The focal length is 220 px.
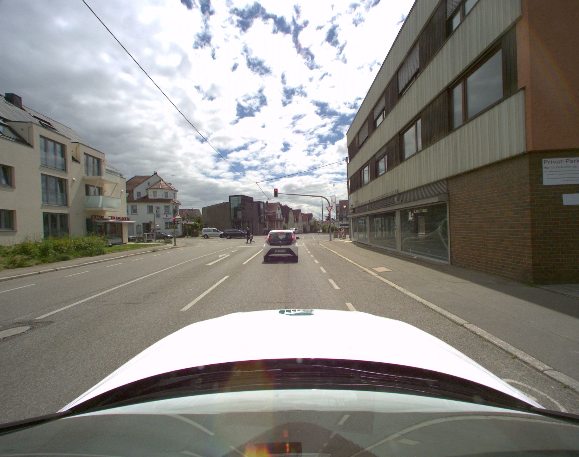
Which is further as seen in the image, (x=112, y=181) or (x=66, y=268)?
(x=112, y=181)

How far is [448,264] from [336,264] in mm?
3925

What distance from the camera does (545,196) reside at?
4.91 metres

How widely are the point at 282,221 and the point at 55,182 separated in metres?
63.3

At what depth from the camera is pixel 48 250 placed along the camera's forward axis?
11.6m

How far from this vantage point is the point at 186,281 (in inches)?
258

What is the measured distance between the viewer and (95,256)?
13913mm

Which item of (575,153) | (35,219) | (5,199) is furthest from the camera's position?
(35,219)

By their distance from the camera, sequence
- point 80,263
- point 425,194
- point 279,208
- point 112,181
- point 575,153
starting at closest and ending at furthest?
point 575,153 < point 425,194 < point 80,263 < point 112,181 < point 279,208

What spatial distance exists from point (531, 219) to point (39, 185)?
25804mm

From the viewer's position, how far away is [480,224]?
6.27 meters

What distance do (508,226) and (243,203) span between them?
50261mm

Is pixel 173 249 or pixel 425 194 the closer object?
pixel 425 194

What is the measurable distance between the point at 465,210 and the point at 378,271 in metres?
3.25

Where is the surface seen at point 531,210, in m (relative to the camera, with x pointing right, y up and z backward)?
(5.37, 0.37, -4.88)

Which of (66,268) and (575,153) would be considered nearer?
(575,153)

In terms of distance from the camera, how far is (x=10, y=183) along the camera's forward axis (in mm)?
13885

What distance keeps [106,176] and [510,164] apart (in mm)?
29341

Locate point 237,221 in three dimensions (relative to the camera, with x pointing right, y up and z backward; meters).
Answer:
(-13.64, 1.47, -53.06)

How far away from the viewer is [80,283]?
6.87 m

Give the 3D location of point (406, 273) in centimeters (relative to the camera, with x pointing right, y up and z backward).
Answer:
(353, -143, -676)

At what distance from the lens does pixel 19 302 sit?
5102 millimetres

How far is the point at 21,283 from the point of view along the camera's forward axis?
733cm
